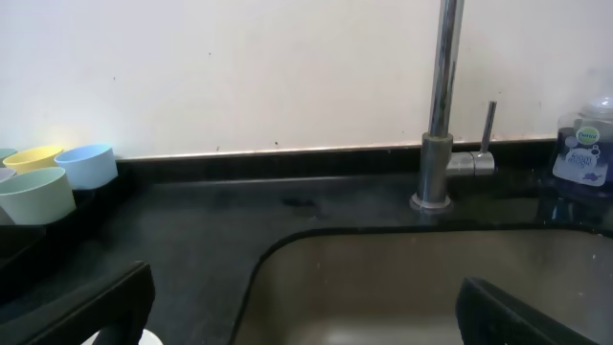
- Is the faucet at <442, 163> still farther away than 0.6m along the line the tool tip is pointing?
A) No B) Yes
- A
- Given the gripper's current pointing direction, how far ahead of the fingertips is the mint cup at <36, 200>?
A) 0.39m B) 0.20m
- B
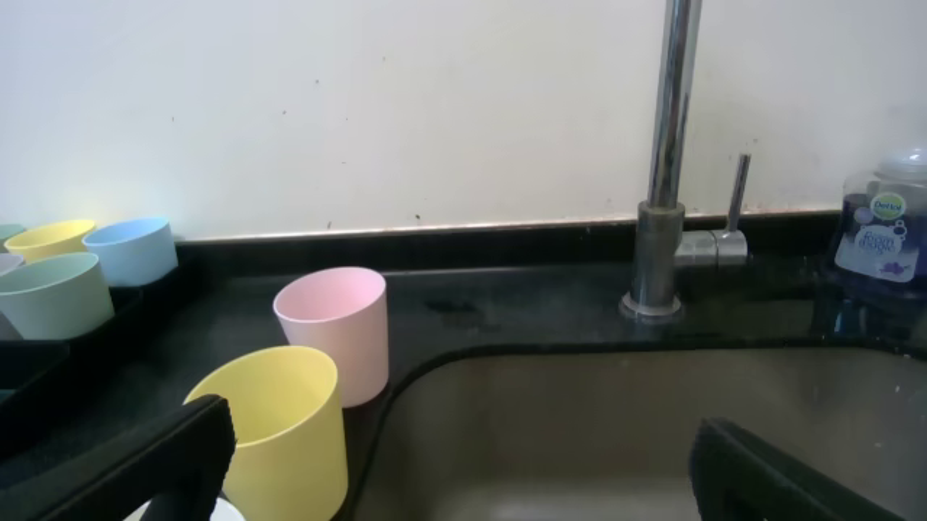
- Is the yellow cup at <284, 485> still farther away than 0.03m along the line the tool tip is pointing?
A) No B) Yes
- B
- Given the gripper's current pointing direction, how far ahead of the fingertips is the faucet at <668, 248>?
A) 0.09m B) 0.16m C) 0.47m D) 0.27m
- D
